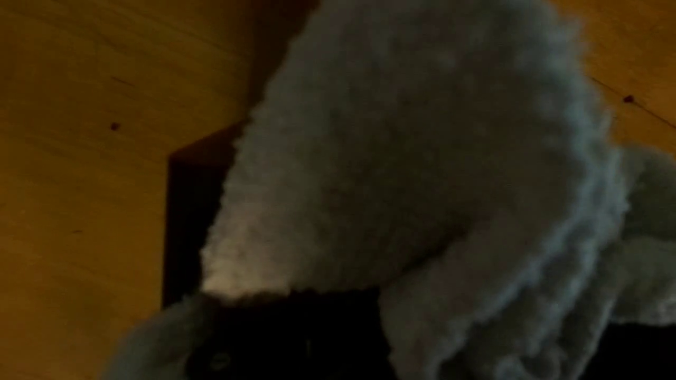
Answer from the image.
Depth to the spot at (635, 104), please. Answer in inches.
Looking through the camera, the spot at (635, 104) is about 9.1 inches away.
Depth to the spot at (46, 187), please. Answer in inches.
Looking through the camera, the spot at (46, 187) is about 8.3 inches away.
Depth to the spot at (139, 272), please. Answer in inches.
Looking through the camera, the spot at (139, 272) is about 9.0 inches away.
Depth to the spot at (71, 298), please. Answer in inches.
Looking through the camera, the spot at (71, 298) is about 9.0 inches away.
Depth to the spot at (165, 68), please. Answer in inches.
Looking through the camera, the spot at (165, 68) is about 8.0 inches away.
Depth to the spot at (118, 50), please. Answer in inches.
Looking through the camera, the spot at (118, 50) is about 7.8 inches away.
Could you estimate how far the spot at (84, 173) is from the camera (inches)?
The distance from the camera to the spot at (84, 173) is 8.3 inches.
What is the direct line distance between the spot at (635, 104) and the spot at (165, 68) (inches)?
The segment joining the spot at (635, 104) and the spot at (165, 68) has a length of 10.6 inches.
